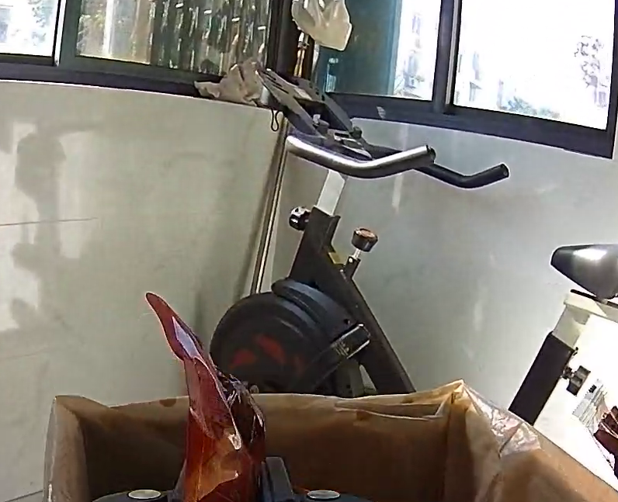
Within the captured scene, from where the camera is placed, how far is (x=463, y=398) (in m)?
0.424

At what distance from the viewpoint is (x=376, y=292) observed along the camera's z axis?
1530 millimetres

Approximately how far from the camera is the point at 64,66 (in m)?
1.241

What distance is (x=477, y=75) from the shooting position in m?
1.470

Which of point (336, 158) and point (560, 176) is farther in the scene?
point (560, 176)

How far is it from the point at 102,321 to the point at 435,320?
2.690 ft

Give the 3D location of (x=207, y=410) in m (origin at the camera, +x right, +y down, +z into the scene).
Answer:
(-0.020, 0.032, 0.112)

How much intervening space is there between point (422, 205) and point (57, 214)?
34.14 inches

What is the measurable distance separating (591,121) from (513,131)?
0.203 meters

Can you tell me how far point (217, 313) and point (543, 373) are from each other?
0.952m

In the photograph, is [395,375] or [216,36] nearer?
[395,375]

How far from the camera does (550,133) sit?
4.244 ft

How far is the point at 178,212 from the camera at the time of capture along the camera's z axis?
4.768 feet

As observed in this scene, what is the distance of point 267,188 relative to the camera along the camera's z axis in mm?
1670

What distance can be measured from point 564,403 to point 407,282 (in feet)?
1.863

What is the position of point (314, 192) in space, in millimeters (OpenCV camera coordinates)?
(16, -167, 1646)

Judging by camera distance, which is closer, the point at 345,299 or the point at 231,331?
the point at 345,299

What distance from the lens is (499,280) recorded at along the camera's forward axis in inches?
51.32

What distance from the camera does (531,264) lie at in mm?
1245

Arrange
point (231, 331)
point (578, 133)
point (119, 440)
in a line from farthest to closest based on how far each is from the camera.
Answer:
point (231, 331) > point (578, 133) > point (119, 440)

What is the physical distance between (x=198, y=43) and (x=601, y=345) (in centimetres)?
131.9

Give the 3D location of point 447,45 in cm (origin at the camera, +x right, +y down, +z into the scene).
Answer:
(38.8, -56.8, 150.2)

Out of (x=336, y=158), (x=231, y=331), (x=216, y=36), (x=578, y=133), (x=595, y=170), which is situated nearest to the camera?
(x=336, y=158)
